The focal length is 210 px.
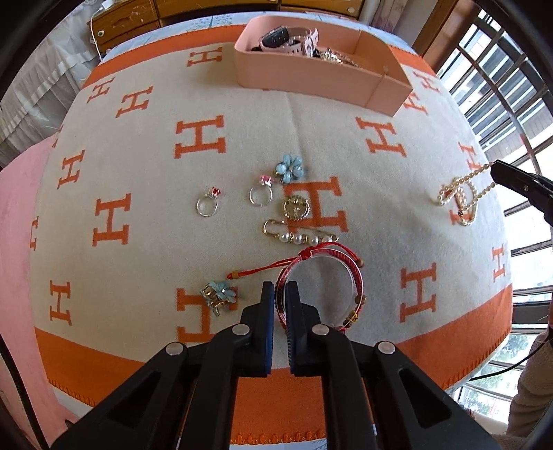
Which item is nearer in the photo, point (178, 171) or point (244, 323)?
point (244, 323)

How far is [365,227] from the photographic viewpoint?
155mm

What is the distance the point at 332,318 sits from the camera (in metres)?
0.139

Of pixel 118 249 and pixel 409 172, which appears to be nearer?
pixel 118 249

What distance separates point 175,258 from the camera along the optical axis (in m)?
0.142

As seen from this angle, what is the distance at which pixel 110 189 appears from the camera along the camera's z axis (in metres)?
0.149

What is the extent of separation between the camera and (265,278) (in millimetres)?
143

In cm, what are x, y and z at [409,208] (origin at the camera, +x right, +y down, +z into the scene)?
(12.0, -2.4, 16.2)

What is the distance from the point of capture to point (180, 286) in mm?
138

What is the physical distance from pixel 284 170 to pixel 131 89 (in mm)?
239

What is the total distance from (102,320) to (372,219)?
0.797 ft

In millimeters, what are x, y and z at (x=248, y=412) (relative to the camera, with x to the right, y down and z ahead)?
(-20, 135, 120)

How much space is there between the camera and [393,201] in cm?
16.1

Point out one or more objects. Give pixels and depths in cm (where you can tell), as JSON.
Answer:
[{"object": "red stone", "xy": [208, 203], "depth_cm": 15.1}, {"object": "pink stone", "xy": [262, 192], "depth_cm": 15.5}, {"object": "red cord bracelet", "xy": [321, 287]}, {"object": "gold pearl pin", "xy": [301, 235], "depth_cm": 14.7}, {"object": "blue flower hair clip", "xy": [218, 295], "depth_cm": 13.8}, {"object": "round gold brooch", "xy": [296, 207], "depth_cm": 15.0}]

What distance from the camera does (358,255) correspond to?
15.0 centimetres

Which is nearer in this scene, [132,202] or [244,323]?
[244,323]

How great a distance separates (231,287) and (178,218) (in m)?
0.065

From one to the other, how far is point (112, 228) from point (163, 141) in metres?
0.090
